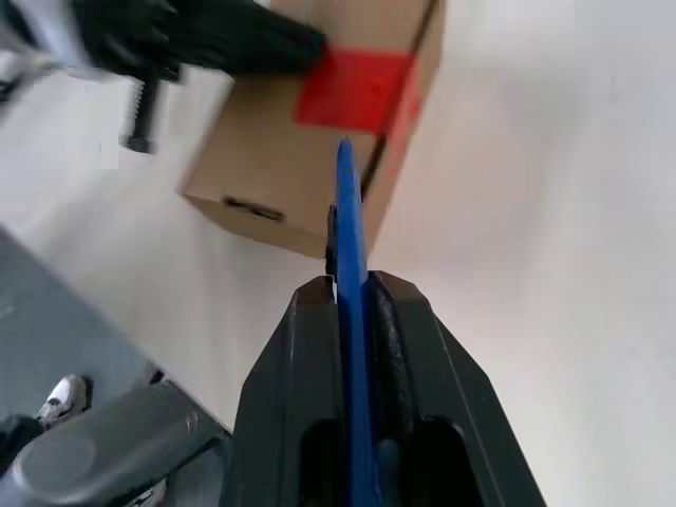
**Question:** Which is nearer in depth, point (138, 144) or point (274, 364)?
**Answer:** Point (274, 364)

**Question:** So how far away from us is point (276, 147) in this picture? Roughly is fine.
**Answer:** 21 cm

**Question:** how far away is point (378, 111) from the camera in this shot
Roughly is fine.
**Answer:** 20 cm

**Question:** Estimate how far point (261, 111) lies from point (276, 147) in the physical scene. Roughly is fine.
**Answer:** 2 cm

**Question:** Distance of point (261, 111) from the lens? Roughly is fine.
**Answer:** 22 cm

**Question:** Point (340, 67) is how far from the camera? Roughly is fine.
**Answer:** 21 cm

